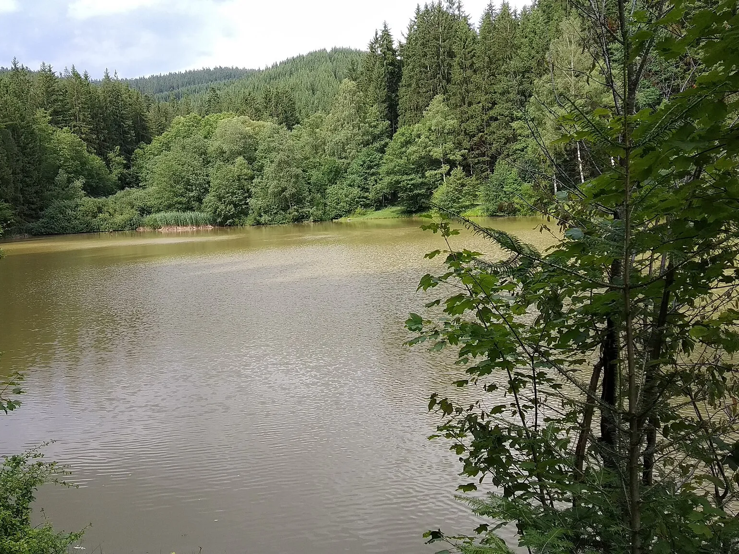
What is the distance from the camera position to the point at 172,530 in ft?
12.1

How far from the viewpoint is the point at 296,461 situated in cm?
466

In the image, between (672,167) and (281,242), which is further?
(281,242)

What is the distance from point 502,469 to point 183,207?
39441 mm

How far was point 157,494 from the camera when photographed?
4.13 meters

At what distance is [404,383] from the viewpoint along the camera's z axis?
6431mm

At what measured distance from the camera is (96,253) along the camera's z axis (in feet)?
72.5

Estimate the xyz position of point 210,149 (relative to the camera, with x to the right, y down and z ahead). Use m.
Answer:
(-10.87, -8.69, 39.78)

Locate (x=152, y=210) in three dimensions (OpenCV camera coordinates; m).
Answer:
(-14.65, -4.46, 39.13)

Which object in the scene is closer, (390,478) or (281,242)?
(390,478)

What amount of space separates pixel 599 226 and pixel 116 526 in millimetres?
3431

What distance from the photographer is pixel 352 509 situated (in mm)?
3902

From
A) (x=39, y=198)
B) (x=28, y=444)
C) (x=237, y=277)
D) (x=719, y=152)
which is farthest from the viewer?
(x=39, y=198)

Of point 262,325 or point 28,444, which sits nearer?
point 28,444

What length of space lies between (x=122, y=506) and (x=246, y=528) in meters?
0.94

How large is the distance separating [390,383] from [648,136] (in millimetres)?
5177

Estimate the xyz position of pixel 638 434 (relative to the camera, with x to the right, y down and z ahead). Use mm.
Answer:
(694, 409, 1600)

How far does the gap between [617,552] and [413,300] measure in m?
8.61

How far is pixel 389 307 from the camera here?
33.1 ft

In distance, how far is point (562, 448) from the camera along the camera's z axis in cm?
209

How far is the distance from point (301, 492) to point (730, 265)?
10.4 ft

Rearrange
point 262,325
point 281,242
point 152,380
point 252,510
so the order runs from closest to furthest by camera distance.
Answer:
point 252,510
point 152,380
point 262,325
point 281,242

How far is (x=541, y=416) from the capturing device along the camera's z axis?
15.6 feet
